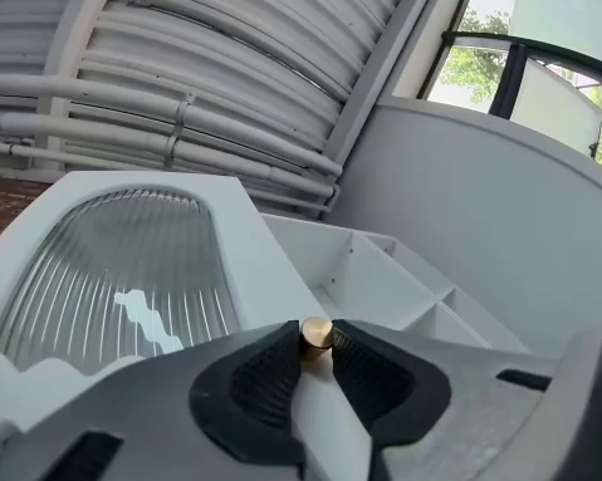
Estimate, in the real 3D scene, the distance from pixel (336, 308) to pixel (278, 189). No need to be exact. 83 centimetres.
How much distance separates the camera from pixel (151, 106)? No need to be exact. 56 centimetres.
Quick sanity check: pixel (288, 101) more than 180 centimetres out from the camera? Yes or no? No.
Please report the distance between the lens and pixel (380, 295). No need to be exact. 51 centimetres.
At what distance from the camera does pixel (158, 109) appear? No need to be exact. 58 centimetres.
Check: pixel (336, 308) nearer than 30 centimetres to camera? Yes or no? No.
